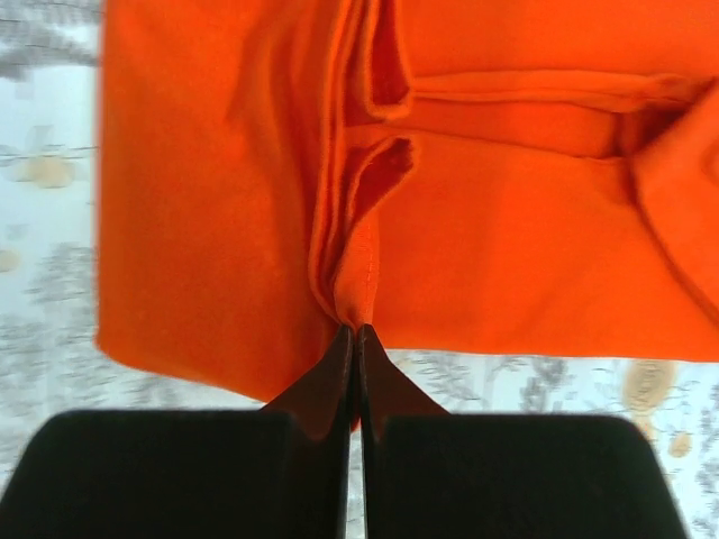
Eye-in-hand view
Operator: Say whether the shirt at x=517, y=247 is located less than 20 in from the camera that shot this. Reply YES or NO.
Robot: YES
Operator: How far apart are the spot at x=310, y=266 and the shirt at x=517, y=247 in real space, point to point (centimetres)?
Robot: About 11 cm.
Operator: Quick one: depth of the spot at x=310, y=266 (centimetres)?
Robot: It's about 16 cm away.
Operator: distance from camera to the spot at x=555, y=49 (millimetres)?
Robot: Maybe 204 mm.
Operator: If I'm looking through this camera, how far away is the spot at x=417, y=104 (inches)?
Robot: Its depth is about 8 in.
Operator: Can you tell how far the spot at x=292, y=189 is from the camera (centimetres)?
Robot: That's 17 cm.
